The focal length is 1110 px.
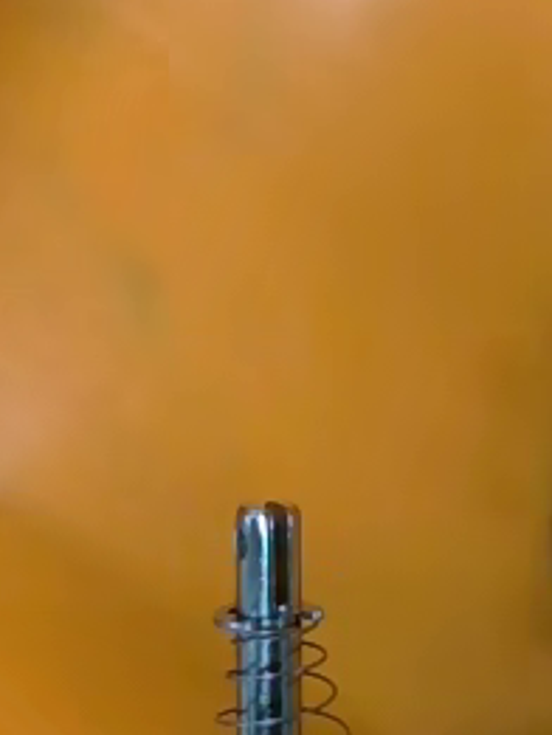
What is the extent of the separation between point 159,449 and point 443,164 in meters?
0.068

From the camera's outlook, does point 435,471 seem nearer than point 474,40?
No

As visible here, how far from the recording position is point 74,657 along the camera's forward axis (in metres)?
0.208

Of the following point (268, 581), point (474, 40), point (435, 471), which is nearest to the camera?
point (268, 581)

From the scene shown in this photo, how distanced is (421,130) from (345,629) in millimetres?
88

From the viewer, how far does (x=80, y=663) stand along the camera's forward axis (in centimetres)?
20.9

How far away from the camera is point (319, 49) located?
16.4 cm

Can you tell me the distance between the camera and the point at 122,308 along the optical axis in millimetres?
183

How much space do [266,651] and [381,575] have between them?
0.096 meters

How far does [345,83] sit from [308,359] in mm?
45

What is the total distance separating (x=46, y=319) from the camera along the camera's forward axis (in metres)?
0.185

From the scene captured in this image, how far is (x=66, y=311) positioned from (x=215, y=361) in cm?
2.6

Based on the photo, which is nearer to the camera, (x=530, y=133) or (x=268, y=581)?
(x=268, y=581)

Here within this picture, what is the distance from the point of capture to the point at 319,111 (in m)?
0.167

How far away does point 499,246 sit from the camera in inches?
6.71

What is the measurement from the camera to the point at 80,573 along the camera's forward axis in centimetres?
20.2

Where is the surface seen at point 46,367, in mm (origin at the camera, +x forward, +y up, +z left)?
(189, 0, 39)

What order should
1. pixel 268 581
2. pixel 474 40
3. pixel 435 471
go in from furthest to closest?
pixel 435 471
pixel 474 40
pixel 268 581

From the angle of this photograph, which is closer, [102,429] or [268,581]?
[268,581]

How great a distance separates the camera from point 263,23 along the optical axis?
164 mm

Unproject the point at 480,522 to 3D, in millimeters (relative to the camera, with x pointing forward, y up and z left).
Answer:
(187, -26, -34)

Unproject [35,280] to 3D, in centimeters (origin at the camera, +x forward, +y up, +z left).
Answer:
(18.3, 1.5, 4.0)

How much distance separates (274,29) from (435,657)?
0.111 meters
